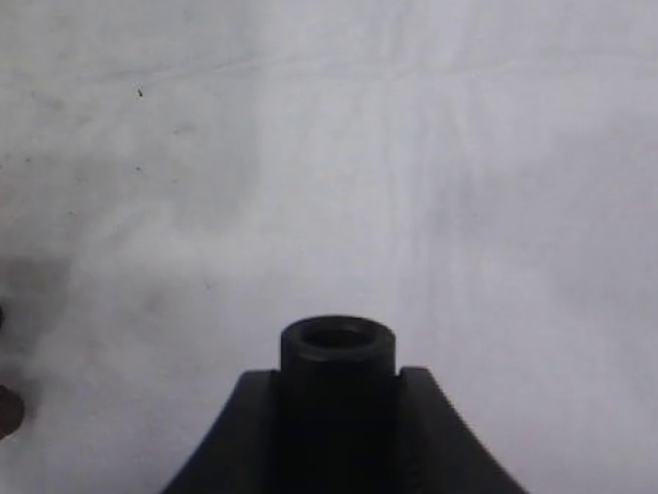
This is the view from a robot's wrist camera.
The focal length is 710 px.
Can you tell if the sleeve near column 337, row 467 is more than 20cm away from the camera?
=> no
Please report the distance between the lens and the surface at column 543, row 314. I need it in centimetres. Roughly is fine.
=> 24cm
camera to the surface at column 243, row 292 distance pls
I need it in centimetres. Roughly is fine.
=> 26cm
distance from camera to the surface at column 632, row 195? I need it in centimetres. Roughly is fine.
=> 24cm
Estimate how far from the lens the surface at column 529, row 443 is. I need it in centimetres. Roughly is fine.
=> 24cm
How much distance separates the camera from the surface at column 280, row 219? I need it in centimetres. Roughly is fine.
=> 26cm
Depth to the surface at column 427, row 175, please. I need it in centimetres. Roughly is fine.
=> 25cm
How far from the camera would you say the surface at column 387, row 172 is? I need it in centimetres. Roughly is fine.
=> 25cm
